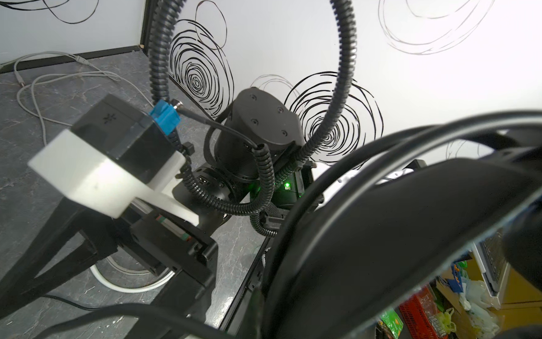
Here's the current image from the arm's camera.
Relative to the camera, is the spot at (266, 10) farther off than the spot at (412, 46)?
yes
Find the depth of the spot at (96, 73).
0.580 m
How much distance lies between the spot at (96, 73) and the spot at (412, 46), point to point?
0.817 m
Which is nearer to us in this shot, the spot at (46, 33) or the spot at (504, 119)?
the spot at (504, 119)
